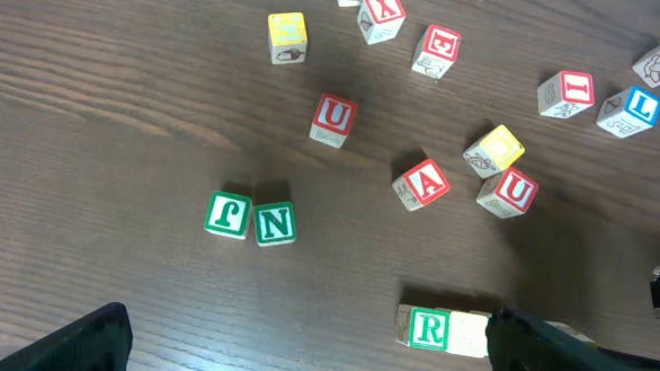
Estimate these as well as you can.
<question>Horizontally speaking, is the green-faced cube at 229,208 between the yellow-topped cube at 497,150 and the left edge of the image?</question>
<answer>Yes</answer>
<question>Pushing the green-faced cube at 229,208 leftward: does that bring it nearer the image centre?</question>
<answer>No</answer>
